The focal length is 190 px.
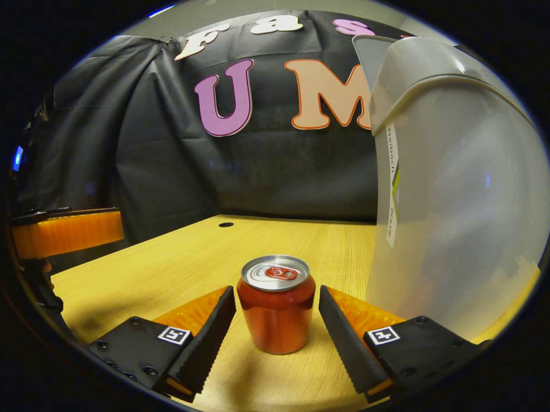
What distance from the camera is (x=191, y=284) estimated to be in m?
0.26

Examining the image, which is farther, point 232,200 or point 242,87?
point 232,200

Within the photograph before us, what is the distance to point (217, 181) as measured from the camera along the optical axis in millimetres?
672

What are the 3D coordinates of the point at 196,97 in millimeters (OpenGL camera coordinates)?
(-302, 473, -535)

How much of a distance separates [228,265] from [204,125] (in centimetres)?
55.5

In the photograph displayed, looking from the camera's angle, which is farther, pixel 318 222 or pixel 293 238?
pixel 318 222

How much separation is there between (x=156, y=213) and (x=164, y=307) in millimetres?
588

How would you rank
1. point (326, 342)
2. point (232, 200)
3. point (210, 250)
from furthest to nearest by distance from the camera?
point (232, 200), point (210, 250), point (326, 342)

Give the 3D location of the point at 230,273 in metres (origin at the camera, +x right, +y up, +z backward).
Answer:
(-0.083, -0.141, -0.309)

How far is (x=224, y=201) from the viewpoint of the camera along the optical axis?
71.8 centimetres

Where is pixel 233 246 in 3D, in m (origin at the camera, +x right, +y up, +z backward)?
(-0.108, -0.118, -0.452)

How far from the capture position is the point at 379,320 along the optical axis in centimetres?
7.4

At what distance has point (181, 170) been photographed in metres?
0.66

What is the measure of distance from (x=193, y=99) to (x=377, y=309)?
0.81 m

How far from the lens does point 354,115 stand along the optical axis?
44.8 cm

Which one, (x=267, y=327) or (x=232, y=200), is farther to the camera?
(x=232, y=200)

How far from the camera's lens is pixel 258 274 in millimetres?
121

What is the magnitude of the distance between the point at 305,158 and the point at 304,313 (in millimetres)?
508

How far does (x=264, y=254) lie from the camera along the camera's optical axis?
396 mm

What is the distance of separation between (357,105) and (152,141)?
0.76 meters

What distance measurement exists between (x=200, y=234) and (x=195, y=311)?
0.49 meters

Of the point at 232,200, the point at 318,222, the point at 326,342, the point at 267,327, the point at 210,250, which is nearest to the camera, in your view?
the point at 267,327

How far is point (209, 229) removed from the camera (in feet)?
1.98
